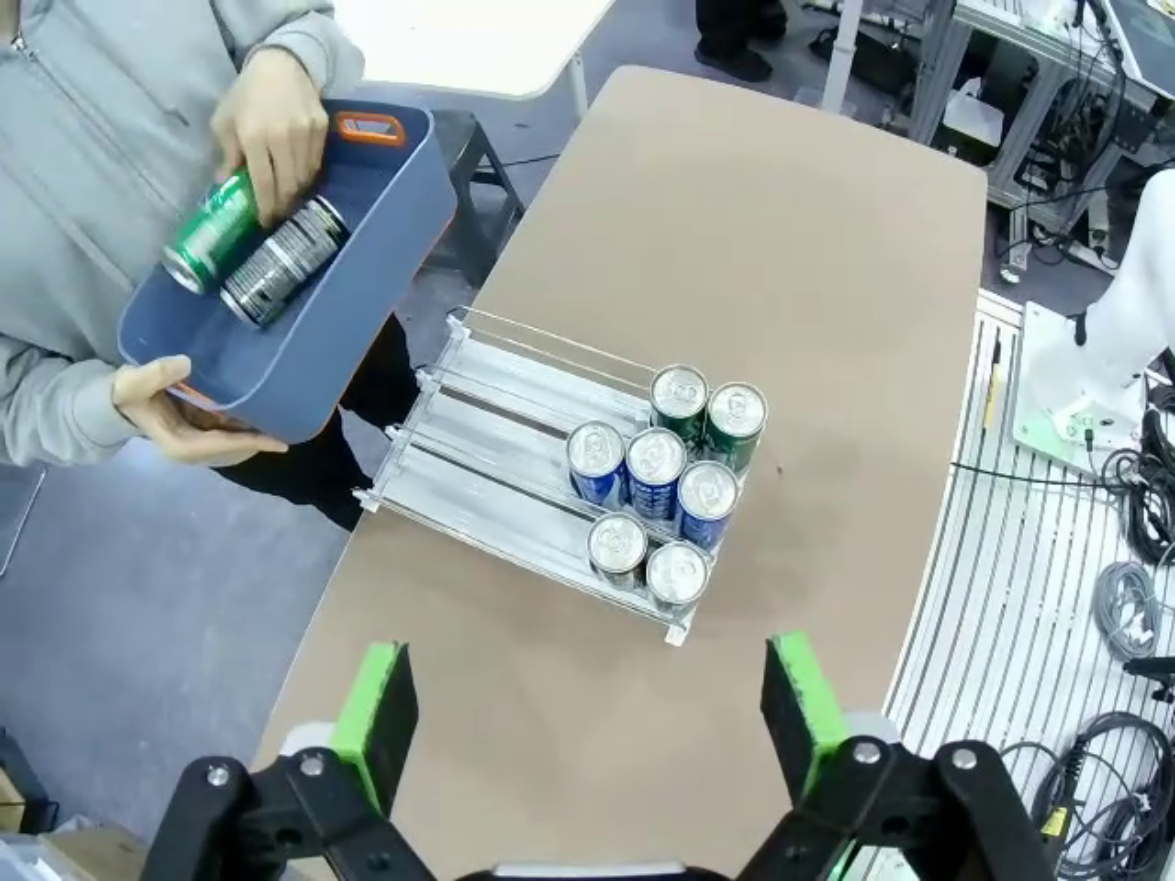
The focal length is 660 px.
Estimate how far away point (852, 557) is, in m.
0.649
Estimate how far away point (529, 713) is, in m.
0.626
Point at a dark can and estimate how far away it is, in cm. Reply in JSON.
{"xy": [313, 237], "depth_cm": 48.3}
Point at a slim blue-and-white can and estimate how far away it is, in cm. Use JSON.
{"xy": [654, 459], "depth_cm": 55.4}
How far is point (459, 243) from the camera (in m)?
1.719
